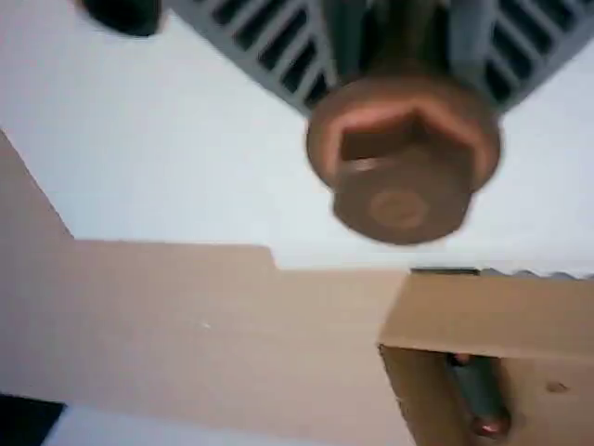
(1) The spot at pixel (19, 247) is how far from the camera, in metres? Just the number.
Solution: 0.269
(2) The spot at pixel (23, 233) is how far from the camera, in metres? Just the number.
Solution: 0.268
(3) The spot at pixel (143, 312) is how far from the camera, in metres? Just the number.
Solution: 0.279
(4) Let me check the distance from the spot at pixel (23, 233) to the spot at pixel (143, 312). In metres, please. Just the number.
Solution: 0.090
